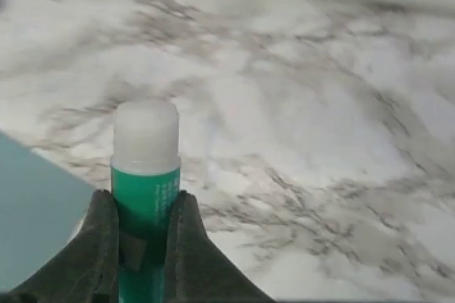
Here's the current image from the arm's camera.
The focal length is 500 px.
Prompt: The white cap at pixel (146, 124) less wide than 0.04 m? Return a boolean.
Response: true

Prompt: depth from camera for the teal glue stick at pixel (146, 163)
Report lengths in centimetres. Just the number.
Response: 12.8

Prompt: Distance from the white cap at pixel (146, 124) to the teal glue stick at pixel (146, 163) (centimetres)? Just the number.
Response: 1.0

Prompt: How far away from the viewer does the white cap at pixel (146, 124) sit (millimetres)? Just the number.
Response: 127

